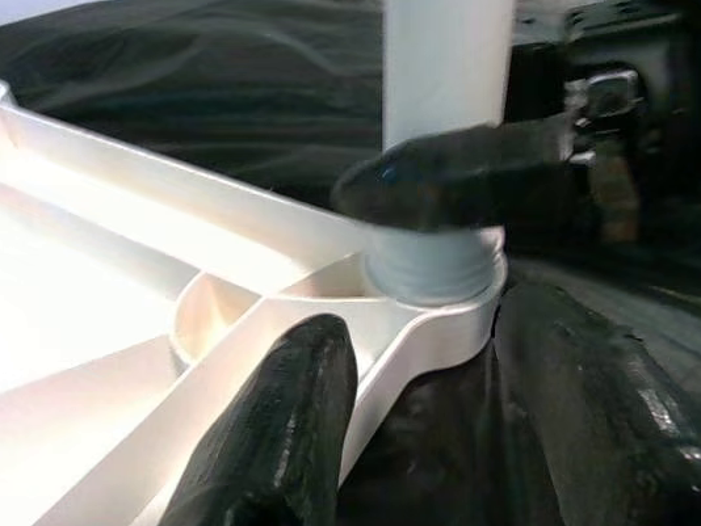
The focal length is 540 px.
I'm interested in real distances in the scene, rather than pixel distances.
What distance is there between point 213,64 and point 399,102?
0.266m

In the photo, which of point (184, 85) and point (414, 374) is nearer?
point (414, 374)

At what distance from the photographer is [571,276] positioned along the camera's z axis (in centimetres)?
21.4

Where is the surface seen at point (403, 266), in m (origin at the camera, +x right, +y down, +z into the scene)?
(0.017, 0.001, 0.166)

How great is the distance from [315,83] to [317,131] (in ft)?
0.209

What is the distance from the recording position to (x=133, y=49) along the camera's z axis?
38.5cm

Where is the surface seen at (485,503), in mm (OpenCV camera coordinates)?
(39, 70, 153)

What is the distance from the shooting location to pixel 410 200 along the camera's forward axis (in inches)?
5.42

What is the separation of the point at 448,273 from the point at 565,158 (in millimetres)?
52

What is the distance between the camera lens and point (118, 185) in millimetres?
264

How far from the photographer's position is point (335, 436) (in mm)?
81

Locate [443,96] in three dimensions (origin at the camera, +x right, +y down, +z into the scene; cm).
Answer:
(2.3, -4.2, 13.3)

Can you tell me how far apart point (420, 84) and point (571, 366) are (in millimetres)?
87

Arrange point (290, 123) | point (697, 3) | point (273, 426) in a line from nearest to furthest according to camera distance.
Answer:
point (273, 426), point (697, 3), point (290, 123)

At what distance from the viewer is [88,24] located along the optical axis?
16.42 inches

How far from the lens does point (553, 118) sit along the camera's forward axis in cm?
13.1

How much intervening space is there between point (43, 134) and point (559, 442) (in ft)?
0.972

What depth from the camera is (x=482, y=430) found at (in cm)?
17.1

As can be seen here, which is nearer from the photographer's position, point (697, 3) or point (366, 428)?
point (697, 3)

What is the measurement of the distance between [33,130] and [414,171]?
243 millimetres

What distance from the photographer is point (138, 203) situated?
0.836 ft

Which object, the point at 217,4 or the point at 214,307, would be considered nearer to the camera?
the point at 214,307

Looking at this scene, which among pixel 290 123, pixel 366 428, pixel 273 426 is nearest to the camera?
pixel 273 426
